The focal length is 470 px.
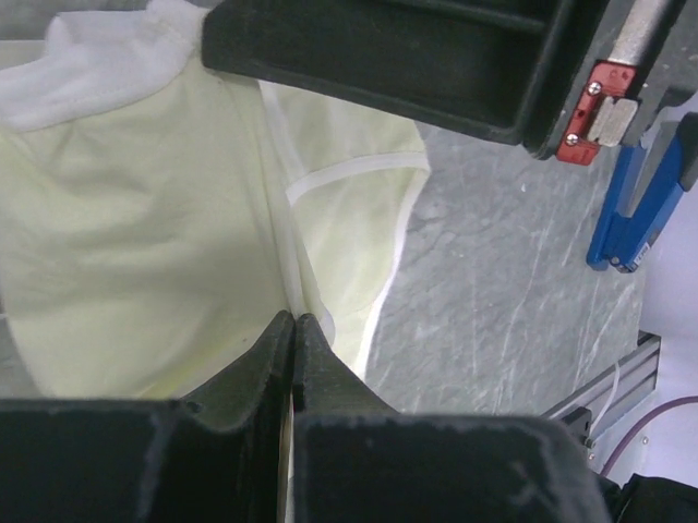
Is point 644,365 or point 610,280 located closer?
point 610,280

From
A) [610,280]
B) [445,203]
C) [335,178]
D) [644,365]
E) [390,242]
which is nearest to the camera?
[335,178]

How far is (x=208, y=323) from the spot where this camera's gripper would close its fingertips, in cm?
3.0

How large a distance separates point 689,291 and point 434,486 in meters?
0.658

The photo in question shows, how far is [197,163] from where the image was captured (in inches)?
5.45

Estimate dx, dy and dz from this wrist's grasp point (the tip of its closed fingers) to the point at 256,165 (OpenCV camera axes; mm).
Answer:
(-13, -49, 0)

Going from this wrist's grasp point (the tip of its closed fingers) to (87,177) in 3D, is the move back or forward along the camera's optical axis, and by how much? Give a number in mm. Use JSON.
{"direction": "back", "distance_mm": 19}

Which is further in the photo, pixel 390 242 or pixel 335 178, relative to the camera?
pixel 390 242

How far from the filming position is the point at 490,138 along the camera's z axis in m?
0.107

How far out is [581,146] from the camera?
0.100 meters

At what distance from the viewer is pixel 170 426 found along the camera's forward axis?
0.108 ft

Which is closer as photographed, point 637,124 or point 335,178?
point 637,124

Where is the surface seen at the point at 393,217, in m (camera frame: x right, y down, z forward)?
(0.024, -0.024, 0.264)

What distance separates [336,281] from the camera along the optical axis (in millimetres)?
251

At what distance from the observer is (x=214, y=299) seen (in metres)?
0.152

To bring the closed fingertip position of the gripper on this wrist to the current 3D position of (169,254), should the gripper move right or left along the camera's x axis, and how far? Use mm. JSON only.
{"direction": "left", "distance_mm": 38}

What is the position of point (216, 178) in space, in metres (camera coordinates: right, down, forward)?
(-0.041, -0.026, 0.142)

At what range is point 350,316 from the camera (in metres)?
0.261

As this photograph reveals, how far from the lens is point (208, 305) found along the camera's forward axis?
0.498ft

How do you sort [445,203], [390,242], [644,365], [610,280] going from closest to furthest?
[390,242] < [445,203] < [610,280] < [644,365]

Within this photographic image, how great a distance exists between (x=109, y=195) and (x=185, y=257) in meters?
0.028

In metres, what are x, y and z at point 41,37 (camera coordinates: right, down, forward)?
(-0.103, -0.075, 0.150)

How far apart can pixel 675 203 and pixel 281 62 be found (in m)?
0.423

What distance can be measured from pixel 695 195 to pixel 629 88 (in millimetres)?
554

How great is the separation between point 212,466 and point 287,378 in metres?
0.050

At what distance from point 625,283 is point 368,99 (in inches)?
19.27

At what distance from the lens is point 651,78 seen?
0.091 meters
